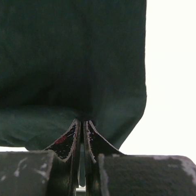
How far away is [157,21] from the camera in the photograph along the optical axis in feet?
0.587

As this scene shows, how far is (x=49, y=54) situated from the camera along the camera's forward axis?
183 mm

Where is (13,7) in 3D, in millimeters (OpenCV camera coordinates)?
(-88, -95, 161)

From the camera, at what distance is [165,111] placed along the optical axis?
0.250m

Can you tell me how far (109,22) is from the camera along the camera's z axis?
168 mm

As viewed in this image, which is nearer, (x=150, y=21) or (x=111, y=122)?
(x=150, y=21)

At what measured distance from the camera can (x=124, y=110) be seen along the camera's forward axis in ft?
0.692

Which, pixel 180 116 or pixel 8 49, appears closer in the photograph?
pixel 8 49

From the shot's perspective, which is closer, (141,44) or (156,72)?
(141,44)

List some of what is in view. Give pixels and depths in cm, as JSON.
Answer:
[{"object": "cloth", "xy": [50, 61], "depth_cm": 18.6}]

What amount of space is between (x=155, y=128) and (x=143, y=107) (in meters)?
0.077

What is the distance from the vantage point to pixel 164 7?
17.2cm

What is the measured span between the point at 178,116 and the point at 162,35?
0.438ft

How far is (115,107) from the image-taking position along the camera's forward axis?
8.18 inches

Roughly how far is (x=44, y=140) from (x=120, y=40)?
0.513ft

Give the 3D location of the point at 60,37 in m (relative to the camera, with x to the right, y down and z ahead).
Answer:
(-0.042, -0.067, 0.175)

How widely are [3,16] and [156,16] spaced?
0.164 meters

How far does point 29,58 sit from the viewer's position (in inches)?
7.24
